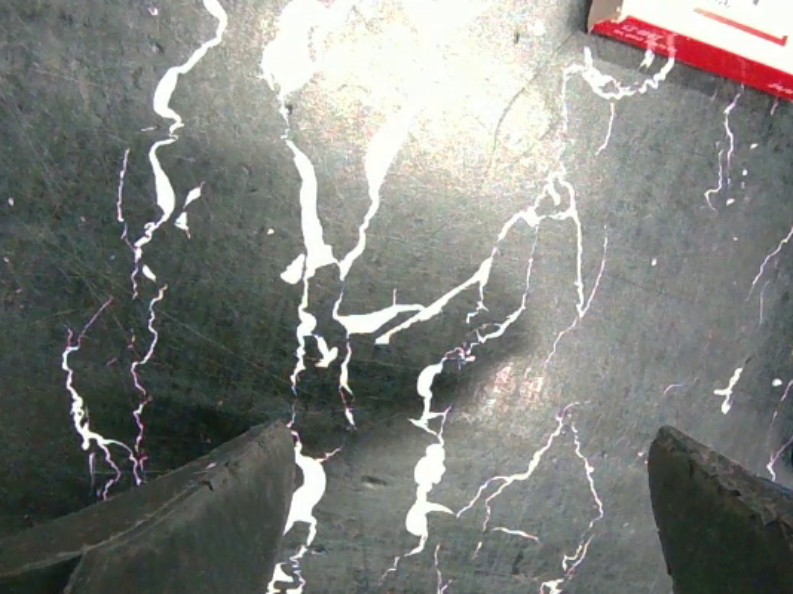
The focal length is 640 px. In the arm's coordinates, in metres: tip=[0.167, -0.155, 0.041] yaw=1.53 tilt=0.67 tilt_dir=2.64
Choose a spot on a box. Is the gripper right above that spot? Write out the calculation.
Box: at (771, 43)
Spot straight below the gripper: (433, 399)
Offset right in the picture ≈ 0.083 m
Offset up in the picture ≈ 0.091 m
Picture right, in the arm's axes = (cos(yaw), sin(yaw)) = (cos(1.53), sin(1.53)) = (0.041, 0.999)
Picture up, in the arm's axes = (-sin(yaw), cos(yaw)) = (-0.999, 0.041)
Move = offset right × picture right + offset up × picture up = 0.083 × (0.041, 0.999) + 0.091 × (-0.999, 0.041) = (-0.088, 0.087) m
Goal = tip + move = (0.167, -0.155) + (-0.088, 0.087) = (0.079, -0.068) m
Length of the move = √((-0.088)² + 0.087²) = 0.124 m
Lined up (within 0.02 m)? 0.124 ≥ 0.02, so no
